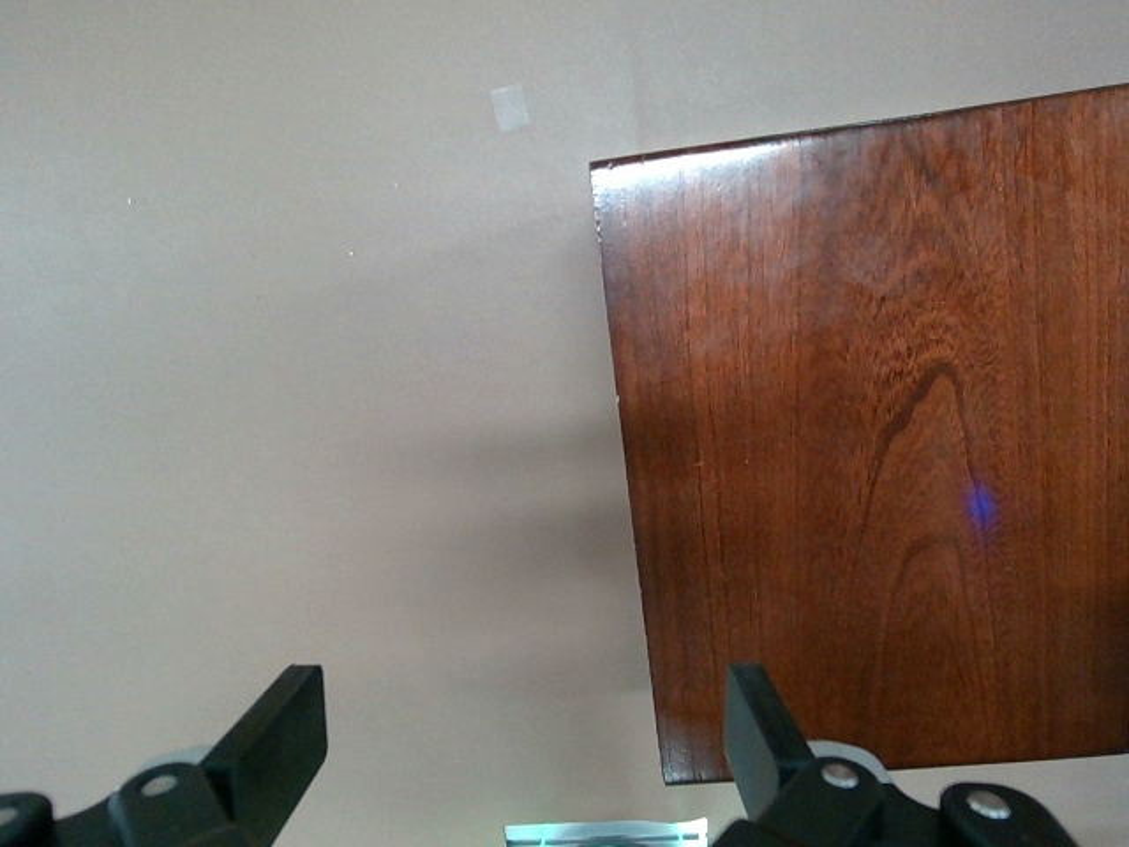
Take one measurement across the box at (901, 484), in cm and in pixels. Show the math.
Real span: about 34.0 cm
Opposite edges: (858, 127), (935, 765)
Span in pixels = sqrt((935 - 858)^2 + (765 - 127)^2) = 643 px
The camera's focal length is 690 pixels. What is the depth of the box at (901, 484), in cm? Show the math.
Distance = focal length * real span / span in pixels = 690 * 34.0 / 643 = 36.5 cm
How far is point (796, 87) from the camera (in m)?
0.494
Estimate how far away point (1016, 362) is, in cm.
32.6
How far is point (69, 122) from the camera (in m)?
0.534
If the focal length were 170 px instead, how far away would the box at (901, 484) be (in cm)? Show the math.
Distance = focal length * real span / span in pixels = 170 * 34.0 / 643 = 9.0 cm
